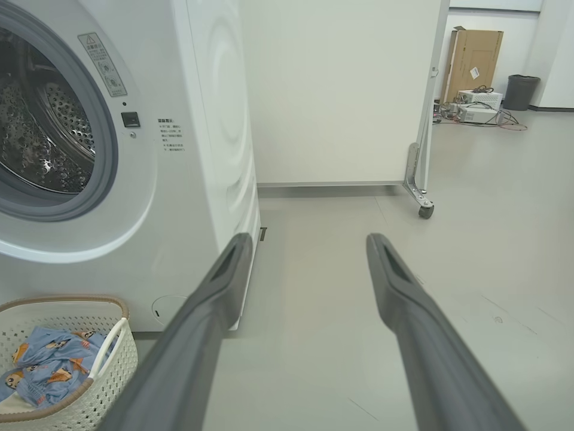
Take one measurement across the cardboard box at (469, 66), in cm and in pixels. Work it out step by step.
Physical span ≈ 43.7 cm
Endpoints: (448, 62), (495, 71)
Apparent span = sqrt((495 - 448)^2 + (71 - 62)^2) = 48 px
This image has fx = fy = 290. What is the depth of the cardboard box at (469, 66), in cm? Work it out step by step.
Distance from the camera = focal length * physical span / apparent span = 290 * 43.7 / 48 = 264.0 cm
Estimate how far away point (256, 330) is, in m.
0.663
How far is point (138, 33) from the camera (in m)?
0.335
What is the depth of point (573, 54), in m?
2.173
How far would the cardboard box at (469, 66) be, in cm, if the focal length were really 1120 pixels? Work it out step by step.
Distance from the camera = focal length * physical span / apparent span = 1120 * 43.7 / 48 = 1019.7 cm
